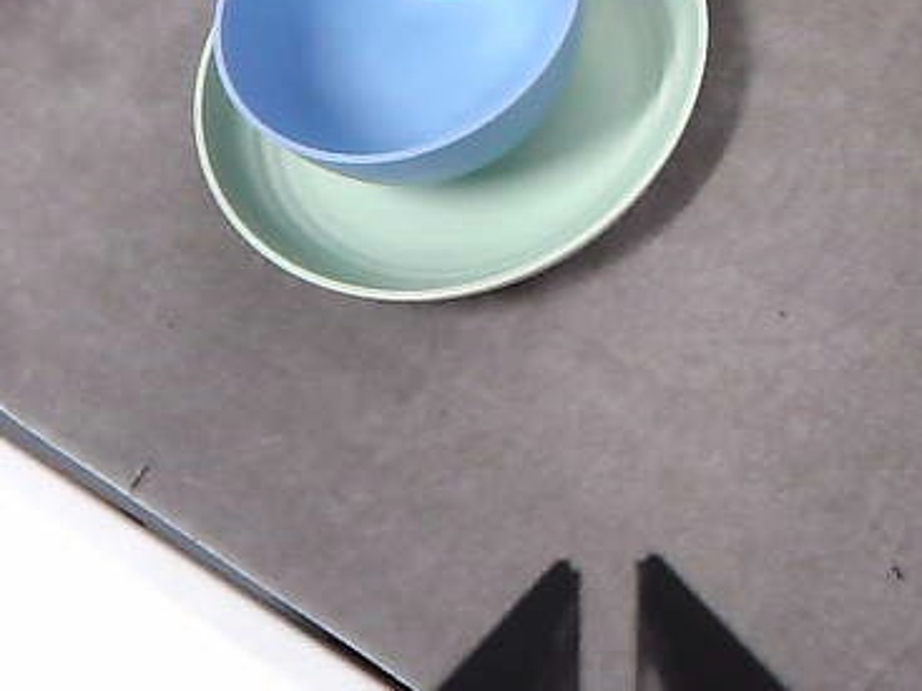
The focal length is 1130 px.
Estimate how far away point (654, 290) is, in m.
0.397
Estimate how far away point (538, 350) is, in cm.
39.8
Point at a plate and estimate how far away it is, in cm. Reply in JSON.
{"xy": [496, 227], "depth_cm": 40.9}
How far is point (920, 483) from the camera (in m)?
0.357
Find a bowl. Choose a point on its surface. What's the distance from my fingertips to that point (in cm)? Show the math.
Where the fingertips would meet: at (612, 598), depth ≈ 12.3 cm
Bowl: at (395, 13), depth ≈ 44.6 cm
Forward = object depth − fingertip depth = 44.6 − 12.3 = 32.3 cm
Right of the fingertips ≈ -8.3 cm
Down from the fingertips ≈ -15.3 cm
Distance = √(forward² + right² + down²) = √(32.3² + (-8.3)² + (-15.3)²) = 36.7 cm
